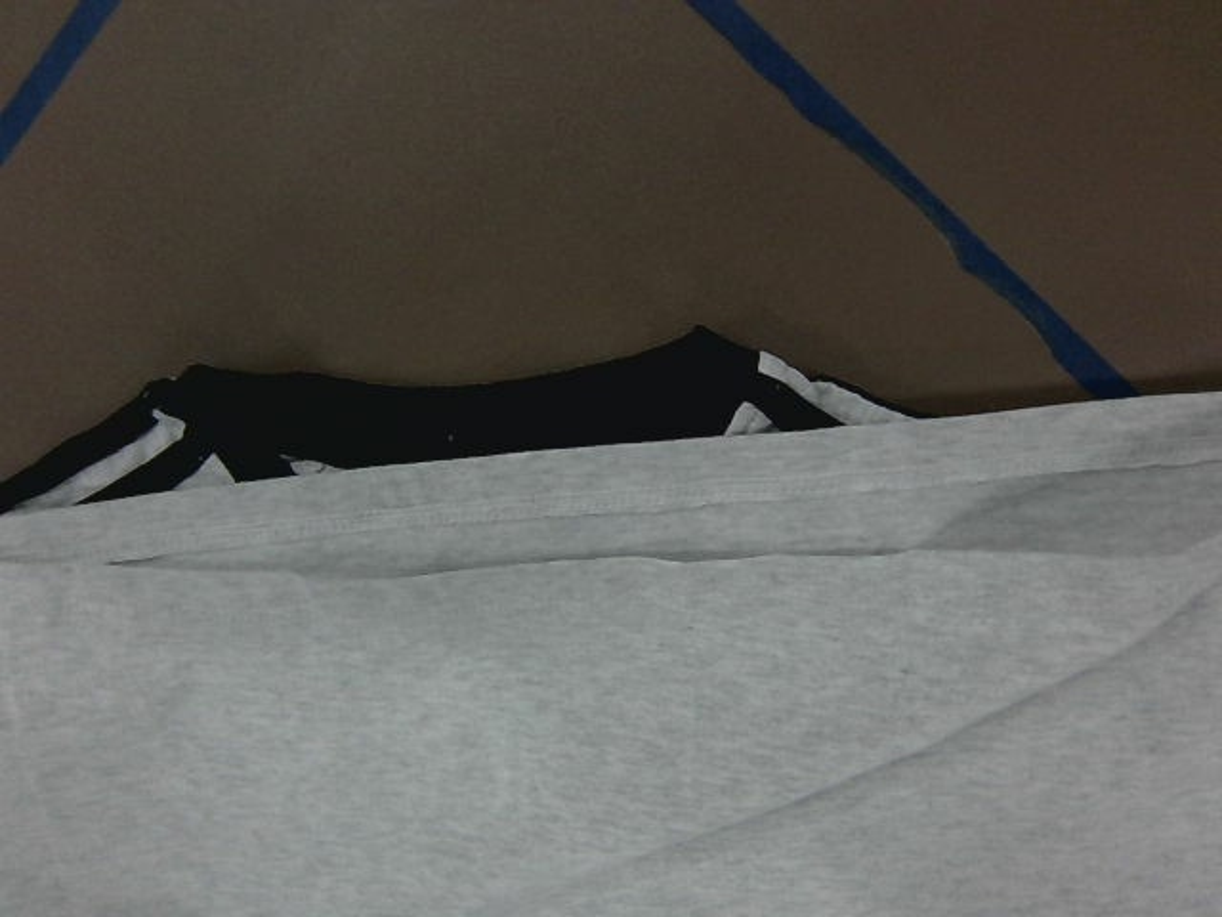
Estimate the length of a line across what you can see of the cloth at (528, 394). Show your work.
Physical span ~ 24.1 cm
Opposite edges: (68, 442), (792, 367)
Span in pixels = sqrt((792 - 68)**2 + (442 - 367)**2) = 728 px
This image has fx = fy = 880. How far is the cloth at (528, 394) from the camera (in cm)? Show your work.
Depth = focal length * physical span / span in pixels = 880 * 24.1 / 728 = 29.1 cm
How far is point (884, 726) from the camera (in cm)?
29.0
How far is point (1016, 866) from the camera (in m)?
0.29
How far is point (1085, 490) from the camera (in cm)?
27.6
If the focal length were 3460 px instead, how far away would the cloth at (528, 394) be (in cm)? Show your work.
Depth = focal length * physical span / span in pixels = 3460 * 24.1 / 728 = 114.5 cm
